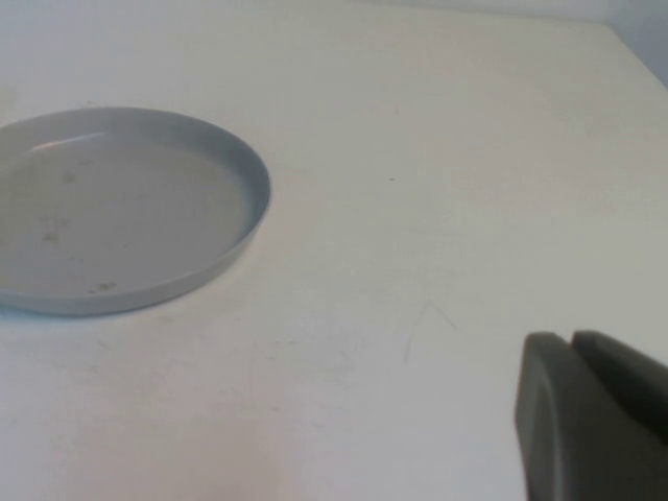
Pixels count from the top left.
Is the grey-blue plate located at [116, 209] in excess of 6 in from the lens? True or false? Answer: true
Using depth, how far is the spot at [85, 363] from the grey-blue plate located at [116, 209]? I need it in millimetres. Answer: approx. 114 mm
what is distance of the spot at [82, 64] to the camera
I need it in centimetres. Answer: approx. 52.2 cm
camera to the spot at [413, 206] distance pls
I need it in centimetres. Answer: approx. 40.8 cm
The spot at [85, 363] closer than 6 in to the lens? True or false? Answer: false
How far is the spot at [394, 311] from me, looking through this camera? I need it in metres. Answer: approx. 0.328 m
